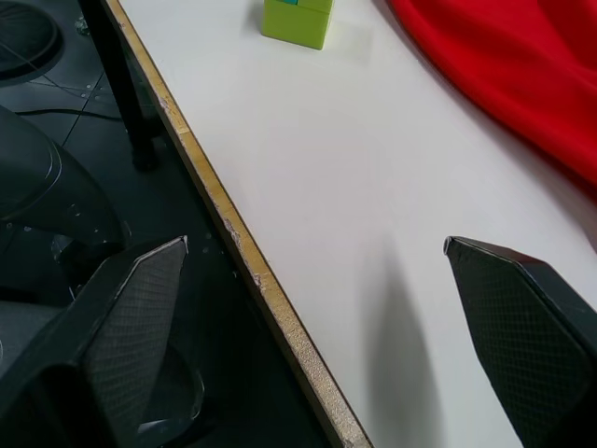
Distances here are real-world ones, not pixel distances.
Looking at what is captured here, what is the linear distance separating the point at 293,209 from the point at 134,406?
0.278 feet

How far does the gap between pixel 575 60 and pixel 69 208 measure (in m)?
0.52

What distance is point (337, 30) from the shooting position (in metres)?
0.20

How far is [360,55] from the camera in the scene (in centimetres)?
19.0

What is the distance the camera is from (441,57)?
0.19 m

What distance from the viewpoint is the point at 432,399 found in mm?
107

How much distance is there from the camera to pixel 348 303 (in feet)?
0.39

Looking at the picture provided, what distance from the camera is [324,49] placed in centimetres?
18.9

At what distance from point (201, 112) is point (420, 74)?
11.3 cm

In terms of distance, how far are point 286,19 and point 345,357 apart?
157 mm

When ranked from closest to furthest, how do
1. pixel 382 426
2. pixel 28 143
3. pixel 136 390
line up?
pixel 136 390 < pixel 382 426 < pixel 28 143

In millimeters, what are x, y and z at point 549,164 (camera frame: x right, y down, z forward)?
(115, -26, 165)

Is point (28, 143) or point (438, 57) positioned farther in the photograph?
point (28, 143)

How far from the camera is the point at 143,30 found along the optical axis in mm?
184

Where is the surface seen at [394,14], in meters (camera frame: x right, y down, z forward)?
(0.055, -0.119, 0.208)

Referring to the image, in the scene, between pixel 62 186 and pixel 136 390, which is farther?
pixel 62 186

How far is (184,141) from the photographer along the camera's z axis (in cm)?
15.0

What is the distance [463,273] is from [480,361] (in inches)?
0.87

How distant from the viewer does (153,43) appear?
7.07 inches

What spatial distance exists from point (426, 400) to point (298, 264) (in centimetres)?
5.7

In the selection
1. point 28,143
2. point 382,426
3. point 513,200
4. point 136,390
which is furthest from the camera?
point 28,143

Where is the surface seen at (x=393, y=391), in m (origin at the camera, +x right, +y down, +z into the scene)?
(0.028, 0.050, 0.107)

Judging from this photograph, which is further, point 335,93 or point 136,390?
point 335,93
